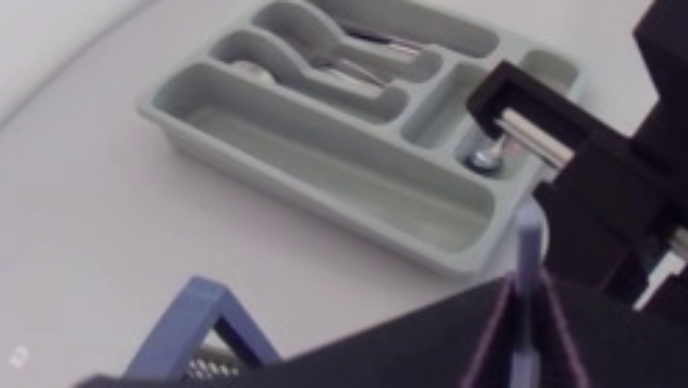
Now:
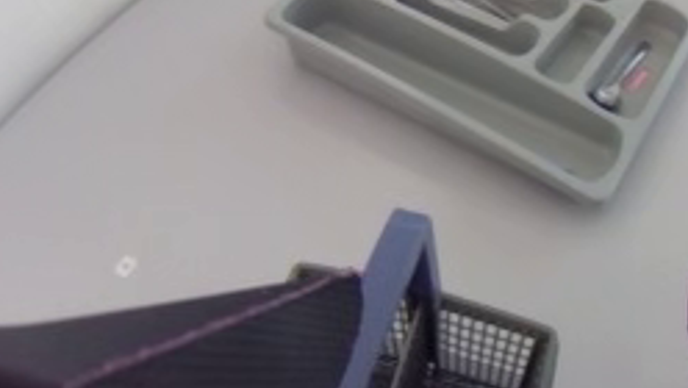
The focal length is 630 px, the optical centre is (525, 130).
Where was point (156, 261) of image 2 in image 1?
[44, 358]
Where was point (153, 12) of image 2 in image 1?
[47, 108]
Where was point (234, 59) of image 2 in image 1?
[117, 150]
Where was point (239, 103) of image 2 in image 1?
[120, 195]
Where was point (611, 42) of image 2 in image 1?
hidden
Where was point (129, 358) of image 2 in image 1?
on the gripper
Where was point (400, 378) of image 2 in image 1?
out of view
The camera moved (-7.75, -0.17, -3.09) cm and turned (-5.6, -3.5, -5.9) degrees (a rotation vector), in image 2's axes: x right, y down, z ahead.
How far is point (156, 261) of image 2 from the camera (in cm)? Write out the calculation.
Match in image 1: (44, 358)
Lens distortion: too large to triangulate
Estimated depth: about 43.6 cm
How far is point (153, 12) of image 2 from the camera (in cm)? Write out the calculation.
Match in image 1: (47, 108)
Lens distortion: too large to triangulate
Estimated depth: about 63.1 cm
